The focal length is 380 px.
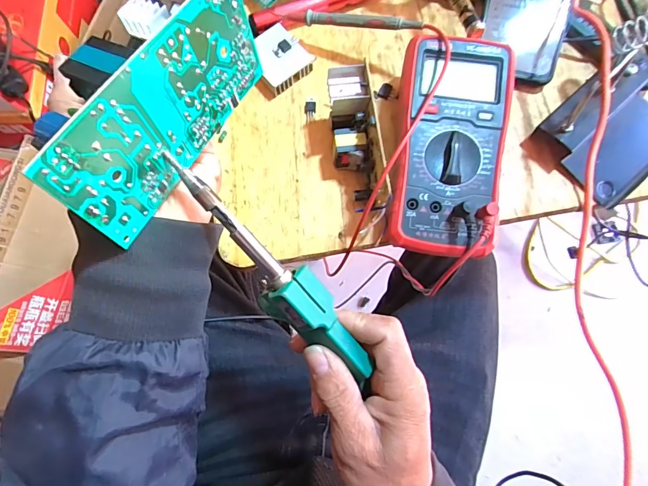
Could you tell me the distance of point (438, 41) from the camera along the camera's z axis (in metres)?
0.322

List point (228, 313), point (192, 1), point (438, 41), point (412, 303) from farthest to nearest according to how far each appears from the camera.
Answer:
point (412, 303) → point (228, 313) → point (438, 41) → point (192, 1)

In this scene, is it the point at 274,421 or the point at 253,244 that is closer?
the point at 253,244

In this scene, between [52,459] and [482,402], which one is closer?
[52,459]

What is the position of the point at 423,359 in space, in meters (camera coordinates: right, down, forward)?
(0.117, 0.138, 0.452)

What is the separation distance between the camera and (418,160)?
0.314 metres

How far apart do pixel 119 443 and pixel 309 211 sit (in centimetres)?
21.9

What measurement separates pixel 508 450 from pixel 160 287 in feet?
2.822

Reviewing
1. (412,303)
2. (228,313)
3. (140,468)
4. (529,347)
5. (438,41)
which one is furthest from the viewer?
(529,347)

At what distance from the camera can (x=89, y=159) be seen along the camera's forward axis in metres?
0.174

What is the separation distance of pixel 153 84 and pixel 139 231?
8.0cm

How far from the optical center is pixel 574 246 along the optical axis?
793mm

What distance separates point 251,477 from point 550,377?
0.710 metres

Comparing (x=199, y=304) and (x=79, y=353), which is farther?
(x=199, y=304)

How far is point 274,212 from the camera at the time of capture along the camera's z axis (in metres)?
0.349

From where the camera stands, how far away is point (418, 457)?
0.241 metres

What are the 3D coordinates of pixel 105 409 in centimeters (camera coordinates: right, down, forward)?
(-11.6, 8.8, 20.4)

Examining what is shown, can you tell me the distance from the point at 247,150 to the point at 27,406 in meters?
0.250

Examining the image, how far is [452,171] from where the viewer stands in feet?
1.009

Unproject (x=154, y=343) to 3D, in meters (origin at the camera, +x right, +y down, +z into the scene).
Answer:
(-0.098, 0.058, 0.222)

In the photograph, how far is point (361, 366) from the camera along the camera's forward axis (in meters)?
0.249

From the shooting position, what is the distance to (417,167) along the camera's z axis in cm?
31.2

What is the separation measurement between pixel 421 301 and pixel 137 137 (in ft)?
1.288
